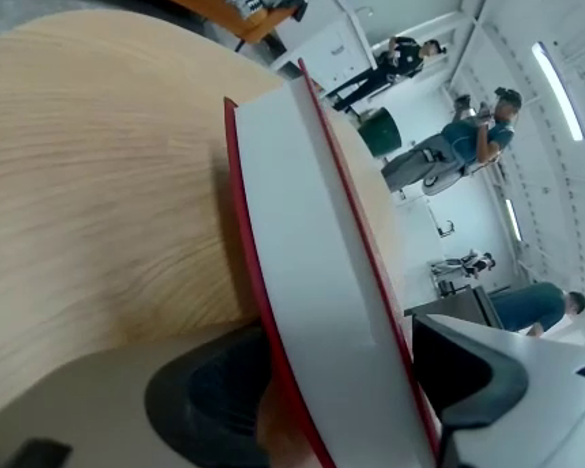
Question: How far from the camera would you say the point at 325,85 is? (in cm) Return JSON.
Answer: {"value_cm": 192}

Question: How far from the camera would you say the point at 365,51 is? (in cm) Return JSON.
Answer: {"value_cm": 145}

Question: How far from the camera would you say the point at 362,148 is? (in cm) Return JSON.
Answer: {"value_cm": 66}

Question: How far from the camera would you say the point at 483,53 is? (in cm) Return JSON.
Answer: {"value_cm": 176}

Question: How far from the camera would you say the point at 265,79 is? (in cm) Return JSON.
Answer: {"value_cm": 28}

